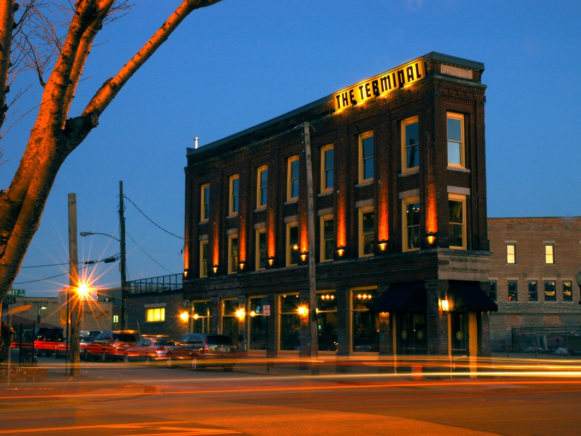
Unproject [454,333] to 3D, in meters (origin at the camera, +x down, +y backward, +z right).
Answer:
(5.27, -34.36, 7.46)

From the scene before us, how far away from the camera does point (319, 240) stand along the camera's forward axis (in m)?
41.8

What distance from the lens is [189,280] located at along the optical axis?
2136 inches

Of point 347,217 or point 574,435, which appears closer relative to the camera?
point 574,435

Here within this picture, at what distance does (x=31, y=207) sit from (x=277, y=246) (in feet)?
129

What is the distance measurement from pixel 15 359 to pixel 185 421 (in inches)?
1363

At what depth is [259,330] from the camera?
4637cm

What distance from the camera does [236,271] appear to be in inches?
1940

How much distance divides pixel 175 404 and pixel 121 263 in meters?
34.5

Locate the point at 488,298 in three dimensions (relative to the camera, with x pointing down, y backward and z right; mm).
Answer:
(3625, -33880, 8909)

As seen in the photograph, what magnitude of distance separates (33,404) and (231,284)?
99.2 feet

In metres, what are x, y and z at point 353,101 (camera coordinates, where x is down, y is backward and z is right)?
(-6.10, -39.47, 3.27)

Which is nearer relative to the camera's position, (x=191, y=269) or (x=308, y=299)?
(x=308, y=299)

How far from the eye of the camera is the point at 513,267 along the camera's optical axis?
64.5m

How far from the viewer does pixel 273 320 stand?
44919 mm

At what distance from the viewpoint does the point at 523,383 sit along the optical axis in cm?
2600

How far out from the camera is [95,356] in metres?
47.9

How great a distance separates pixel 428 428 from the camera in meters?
13.4

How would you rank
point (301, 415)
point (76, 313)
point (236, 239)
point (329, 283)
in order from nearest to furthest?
point (301, 415) < point (76, 313) < point (329, 283) < point (236, 239)

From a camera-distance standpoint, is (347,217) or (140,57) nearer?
(140,57)

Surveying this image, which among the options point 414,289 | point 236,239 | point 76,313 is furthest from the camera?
point 236,239

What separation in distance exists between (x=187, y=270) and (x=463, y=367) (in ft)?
87.8

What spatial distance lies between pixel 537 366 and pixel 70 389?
20.8m
